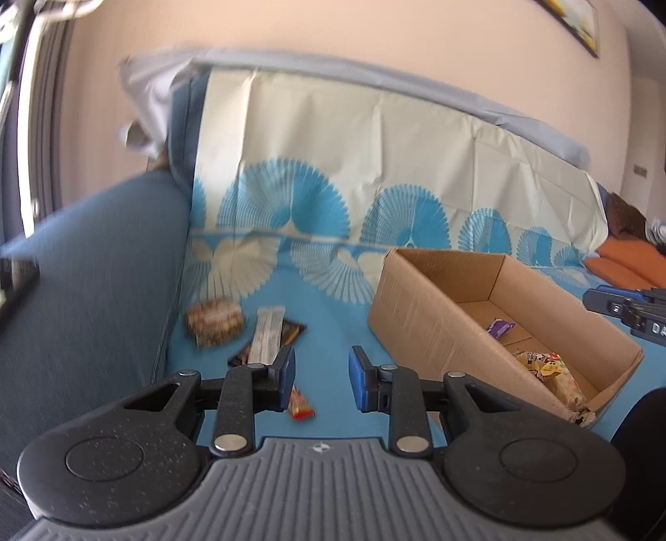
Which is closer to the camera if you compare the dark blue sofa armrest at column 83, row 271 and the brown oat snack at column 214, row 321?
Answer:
dark blue sofa armrest
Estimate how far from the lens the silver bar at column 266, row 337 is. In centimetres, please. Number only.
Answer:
36.4
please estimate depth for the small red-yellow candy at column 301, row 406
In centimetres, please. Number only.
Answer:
29.9
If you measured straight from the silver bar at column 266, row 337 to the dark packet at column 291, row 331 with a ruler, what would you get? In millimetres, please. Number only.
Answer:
48
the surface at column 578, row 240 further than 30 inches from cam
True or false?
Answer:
true
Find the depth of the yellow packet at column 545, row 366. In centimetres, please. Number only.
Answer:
31.6
